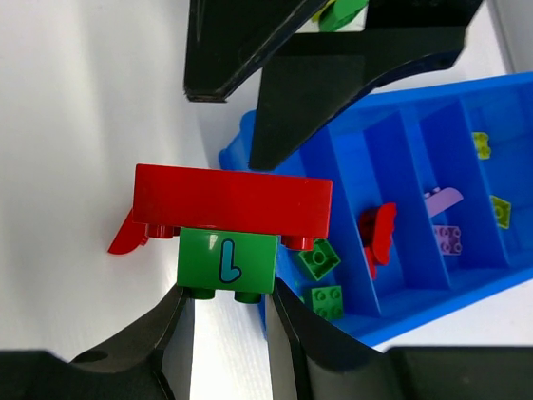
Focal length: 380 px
> If a ripple spread out evenly in all directions from the camera, which object would it pass first, the small green brick located at (327, 298) or the red lego located at (175, 197)?
The red lego.
> Suppose a toss meant for the green lego located at (217, 260) hit the small green brick located at (327, 298) instead. Did it go wide to the left or right of the target, as seen by the camera?
Right.
> Would pulling the green lego located at (217, 260) toward the small green brick located at (327, 298) mean dragging it to the right in the image?
Yes.
